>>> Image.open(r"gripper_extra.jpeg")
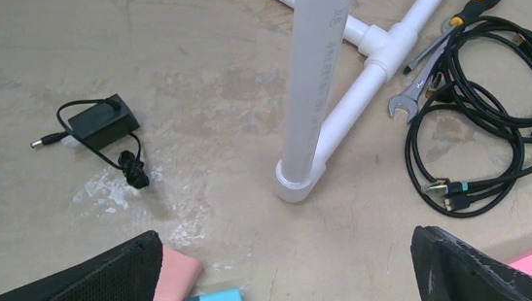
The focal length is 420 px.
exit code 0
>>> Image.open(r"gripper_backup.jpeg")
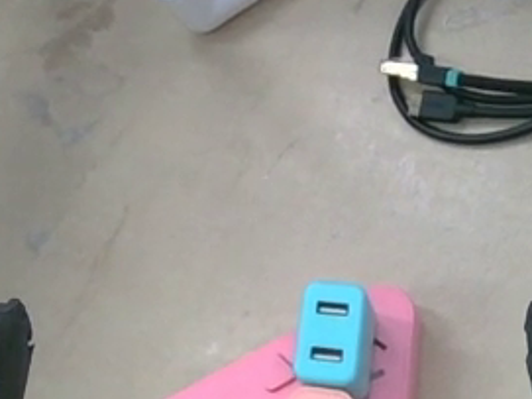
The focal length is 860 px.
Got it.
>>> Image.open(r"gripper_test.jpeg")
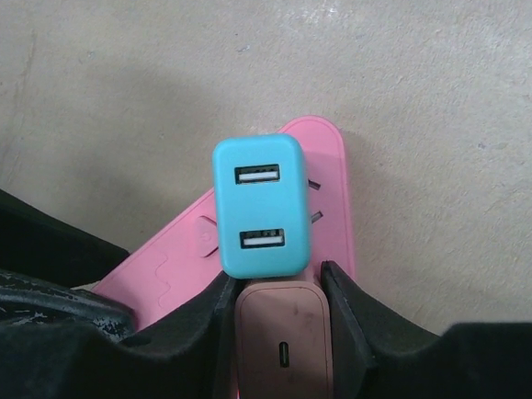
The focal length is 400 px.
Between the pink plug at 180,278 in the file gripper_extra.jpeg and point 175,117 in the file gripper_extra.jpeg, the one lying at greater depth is point 175,117 in the file gripper_extra.jpeg.
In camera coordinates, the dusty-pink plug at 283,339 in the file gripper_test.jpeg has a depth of 4.4 inches.
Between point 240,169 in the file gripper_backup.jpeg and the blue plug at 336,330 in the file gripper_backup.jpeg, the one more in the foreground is the blue plug at 336,330 in the file gripper_backup.jpeg.
